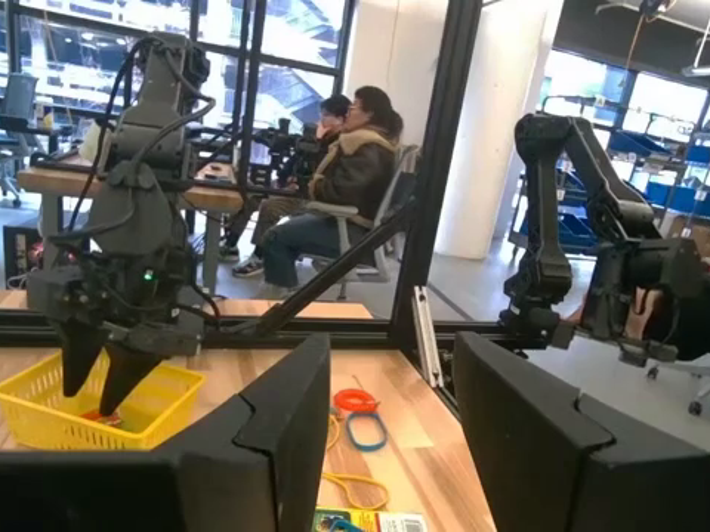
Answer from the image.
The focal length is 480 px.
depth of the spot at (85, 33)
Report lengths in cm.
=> ~351.4 centimetres
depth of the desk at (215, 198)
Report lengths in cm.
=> ~188.9 centimetres
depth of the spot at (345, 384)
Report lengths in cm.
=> ~62.6 centimetres
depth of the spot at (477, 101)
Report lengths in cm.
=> ~399.1 centimetres
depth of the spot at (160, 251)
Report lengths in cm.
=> ~41.3 centimetres
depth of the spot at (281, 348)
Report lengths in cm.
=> ~69.3 centimetres
